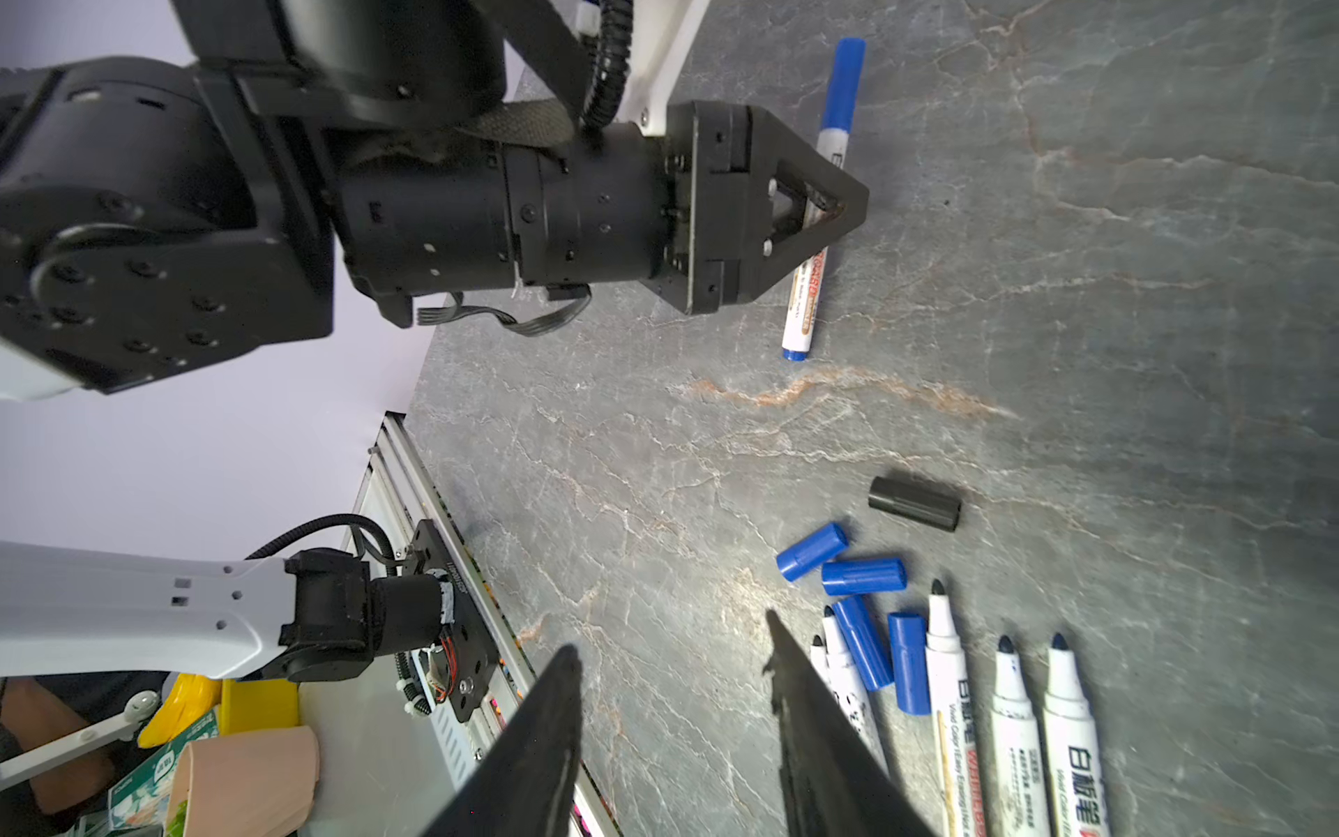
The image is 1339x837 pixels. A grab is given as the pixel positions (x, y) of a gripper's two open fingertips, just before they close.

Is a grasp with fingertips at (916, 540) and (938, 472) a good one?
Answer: Yes

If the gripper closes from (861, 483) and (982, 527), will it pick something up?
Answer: Yes

